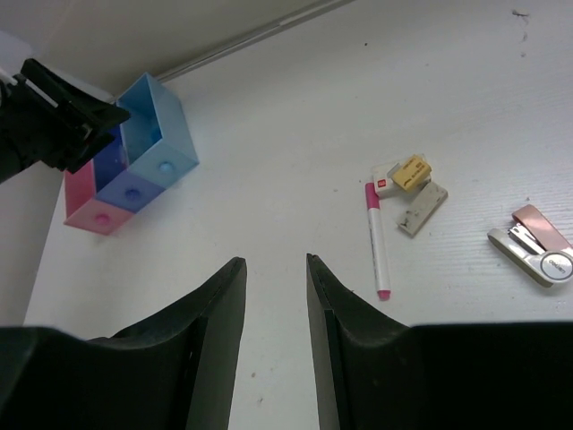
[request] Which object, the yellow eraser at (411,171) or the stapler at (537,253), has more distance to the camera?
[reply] Farther: the yellow eraser
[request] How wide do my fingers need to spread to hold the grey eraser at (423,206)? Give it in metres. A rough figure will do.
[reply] Something like 0.02 metres.
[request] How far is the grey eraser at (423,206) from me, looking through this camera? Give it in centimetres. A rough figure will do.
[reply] About 34 centimetres.
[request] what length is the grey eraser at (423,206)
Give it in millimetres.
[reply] I'd guess 56 millimetres.
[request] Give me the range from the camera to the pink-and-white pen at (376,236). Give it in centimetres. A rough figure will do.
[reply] Roughly 36 centimetres from the viewpoint.
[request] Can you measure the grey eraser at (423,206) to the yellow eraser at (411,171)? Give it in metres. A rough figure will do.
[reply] approx 0.04 metres
